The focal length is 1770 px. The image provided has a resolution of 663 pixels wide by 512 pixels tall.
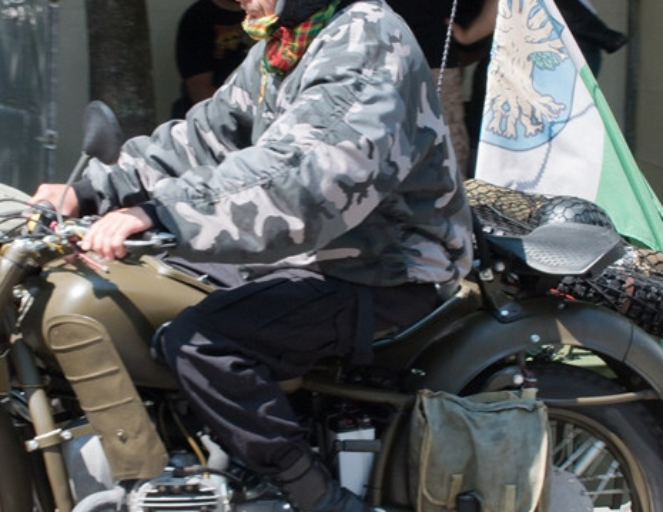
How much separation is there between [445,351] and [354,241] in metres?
0.44

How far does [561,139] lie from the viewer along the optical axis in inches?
212

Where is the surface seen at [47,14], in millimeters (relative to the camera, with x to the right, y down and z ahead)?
(-1164, -989, 7187)

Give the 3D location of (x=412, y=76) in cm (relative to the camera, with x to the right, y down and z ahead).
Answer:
(18, -41, 398)

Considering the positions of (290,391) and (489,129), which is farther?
(489,129)

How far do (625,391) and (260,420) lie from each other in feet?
3.44

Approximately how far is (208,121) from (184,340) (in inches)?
27.8

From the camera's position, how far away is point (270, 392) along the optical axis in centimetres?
394

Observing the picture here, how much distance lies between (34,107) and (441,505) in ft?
12.9

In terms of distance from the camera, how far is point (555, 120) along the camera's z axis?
17.7ft

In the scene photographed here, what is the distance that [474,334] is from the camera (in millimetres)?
4334

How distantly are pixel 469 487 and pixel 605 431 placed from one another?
44 centimetres

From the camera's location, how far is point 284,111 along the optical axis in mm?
4006

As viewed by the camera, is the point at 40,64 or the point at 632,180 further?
the point at 40,64

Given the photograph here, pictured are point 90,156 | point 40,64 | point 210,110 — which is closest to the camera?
point 90,156

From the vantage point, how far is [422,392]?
418 centimetres

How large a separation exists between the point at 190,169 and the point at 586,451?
1214 millimetres

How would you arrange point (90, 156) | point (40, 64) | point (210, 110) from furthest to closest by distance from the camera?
point (40, 64)
point (210, 110)
point (90, 156)

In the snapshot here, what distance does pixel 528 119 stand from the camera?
542 cm

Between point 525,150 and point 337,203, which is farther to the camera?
point 525,150

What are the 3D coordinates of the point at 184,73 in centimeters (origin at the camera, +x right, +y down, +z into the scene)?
(-78, -97, 939)

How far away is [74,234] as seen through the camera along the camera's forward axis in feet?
12.4

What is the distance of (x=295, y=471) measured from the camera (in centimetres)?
396
